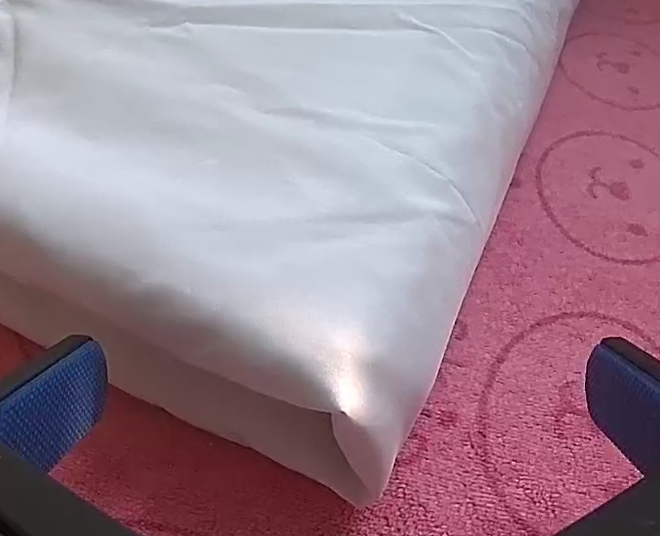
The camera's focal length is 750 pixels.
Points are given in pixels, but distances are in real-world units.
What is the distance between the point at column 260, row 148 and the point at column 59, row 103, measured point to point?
2.6 inches
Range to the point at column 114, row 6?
About 9.1 inches.
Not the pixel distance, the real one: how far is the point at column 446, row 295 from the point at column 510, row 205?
Straight line: 3.5 inches.
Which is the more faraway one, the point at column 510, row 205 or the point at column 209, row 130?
The point at column 510, row 205, it's more distant.
